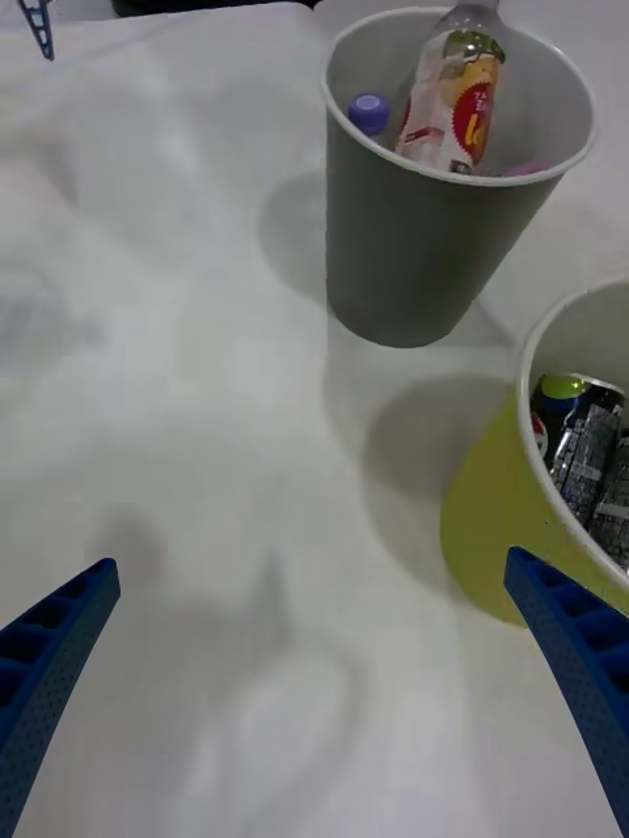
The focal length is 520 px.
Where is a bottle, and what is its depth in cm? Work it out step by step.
Location: (448, 109)
Edge pixels: (417, 72), (493, 91)
Apparent size = √((493 - 417)² + (91 - 72)²) = 78 px
Actual size ≈ 5.7 cm
Depth = focal length × actual size / apparent size = 520 × 5.7 / 78 = 38.0 cm
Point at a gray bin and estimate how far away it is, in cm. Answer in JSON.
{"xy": [396, 252], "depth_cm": 40.4}
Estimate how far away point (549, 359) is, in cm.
31.7
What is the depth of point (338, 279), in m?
0.498
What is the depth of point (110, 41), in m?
0.730
